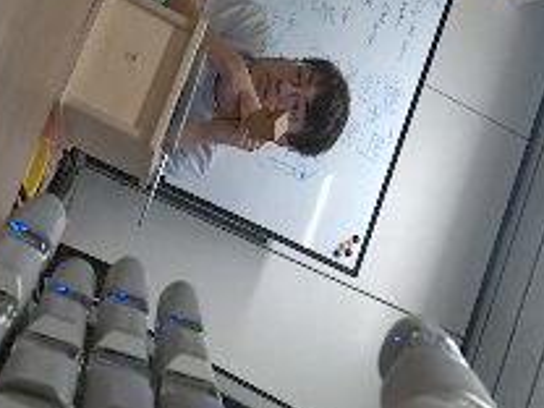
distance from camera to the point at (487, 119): 2.65 meters
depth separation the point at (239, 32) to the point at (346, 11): 0.85 meters
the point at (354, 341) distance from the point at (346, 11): 1.19 meters
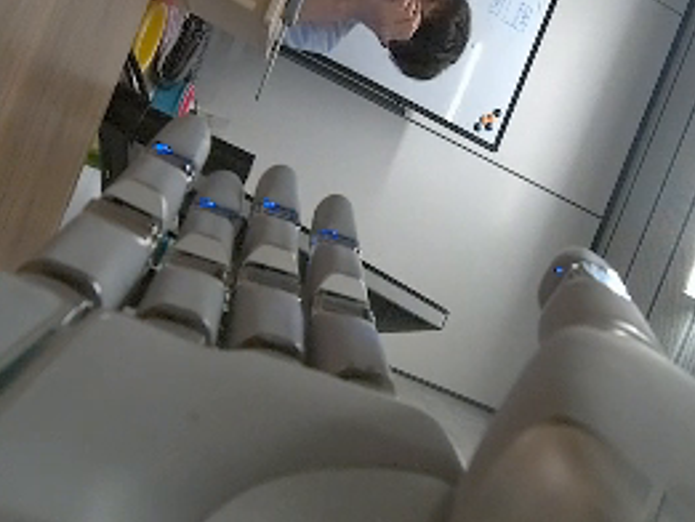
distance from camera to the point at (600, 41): 2.32 meters
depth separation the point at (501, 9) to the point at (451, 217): 0.37 meters
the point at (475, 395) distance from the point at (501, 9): 1.46 meters
